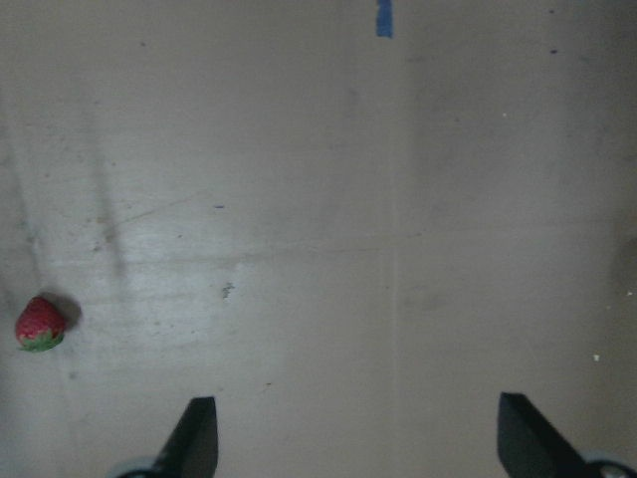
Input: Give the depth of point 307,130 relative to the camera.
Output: 12.0 inches
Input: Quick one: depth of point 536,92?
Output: 11.9 inches
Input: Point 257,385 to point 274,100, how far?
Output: 8.4 inches
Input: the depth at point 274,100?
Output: 11.8 inches
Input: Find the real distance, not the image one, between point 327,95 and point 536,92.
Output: 5.4 inches
